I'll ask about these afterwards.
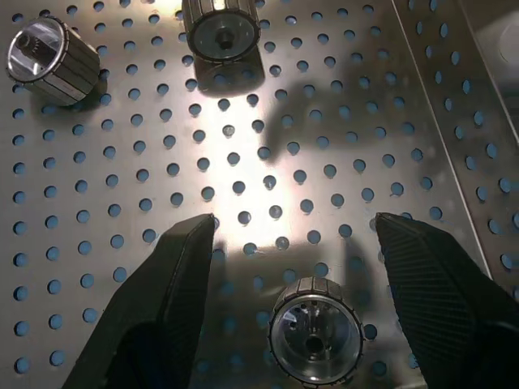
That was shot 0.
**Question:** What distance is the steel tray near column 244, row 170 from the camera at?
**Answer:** Somewhere near 0.147 m.

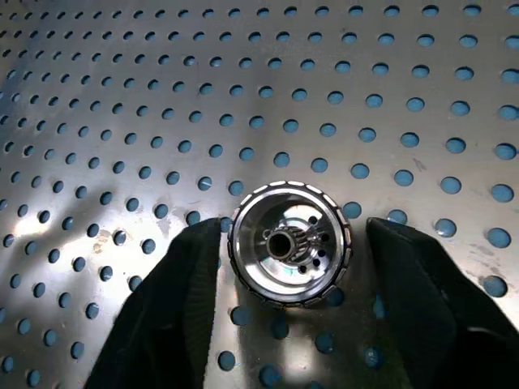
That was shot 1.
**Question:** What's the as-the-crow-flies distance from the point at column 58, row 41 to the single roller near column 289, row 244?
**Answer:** I'd say 0.207 m.

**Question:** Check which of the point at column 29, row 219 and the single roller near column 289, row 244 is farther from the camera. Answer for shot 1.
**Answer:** That would be the point at column 29, row 219.

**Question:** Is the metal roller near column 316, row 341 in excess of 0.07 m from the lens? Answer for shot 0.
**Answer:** Yes

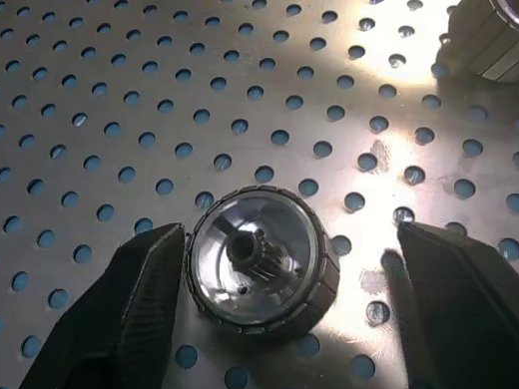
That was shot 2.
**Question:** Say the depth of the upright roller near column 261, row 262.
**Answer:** I'd say 0.093 m.

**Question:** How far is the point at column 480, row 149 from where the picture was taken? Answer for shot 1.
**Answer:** That's 0.115 m.

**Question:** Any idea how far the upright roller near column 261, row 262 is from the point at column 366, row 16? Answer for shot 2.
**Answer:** Approximately 0.110 m.

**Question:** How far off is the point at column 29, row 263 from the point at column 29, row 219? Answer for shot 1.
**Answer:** I get 0.023 m.

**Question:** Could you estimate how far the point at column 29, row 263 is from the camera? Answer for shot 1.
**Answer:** 0.147 m, roughly.

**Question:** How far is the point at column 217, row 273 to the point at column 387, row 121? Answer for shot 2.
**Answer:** Close to 0.077 m.

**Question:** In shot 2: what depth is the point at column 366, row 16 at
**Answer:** About 0.151 m.

